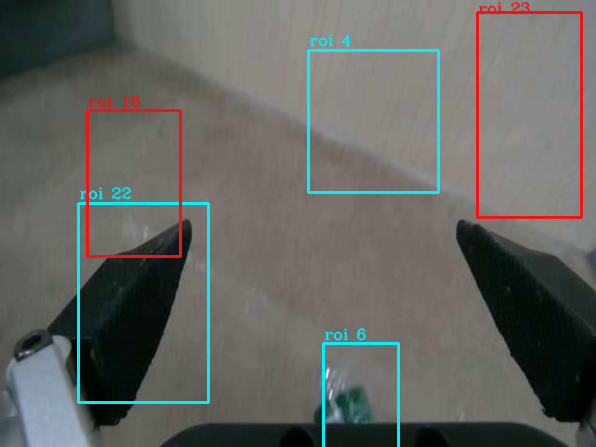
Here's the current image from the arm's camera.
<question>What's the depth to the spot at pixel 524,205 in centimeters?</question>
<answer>56.6 cm.</answer>
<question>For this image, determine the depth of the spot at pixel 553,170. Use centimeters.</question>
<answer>54.4 cm.</answer>
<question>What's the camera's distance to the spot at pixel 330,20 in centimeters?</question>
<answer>58.5 cm.</answer>
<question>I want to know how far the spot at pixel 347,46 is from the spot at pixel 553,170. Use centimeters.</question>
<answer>41.3 cm.</answer>
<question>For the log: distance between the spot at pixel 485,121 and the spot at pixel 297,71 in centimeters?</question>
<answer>36.5 cm.</answer>
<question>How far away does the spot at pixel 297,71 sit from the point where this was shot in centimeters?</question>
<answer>61.9 cm.</answer>
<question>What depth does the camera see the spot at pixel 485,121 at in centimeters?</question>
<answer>55.5 cm.</answer>
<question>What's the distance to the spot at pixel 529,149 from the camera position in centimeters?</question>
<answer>54.6 cm.</answer>
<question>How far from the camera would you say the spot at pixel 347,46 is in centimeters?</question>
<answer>58.7 cm.</answer>
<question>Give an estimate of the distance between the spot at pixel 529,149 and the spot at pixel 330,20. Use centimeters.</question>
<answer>40.9 cm.</answer>
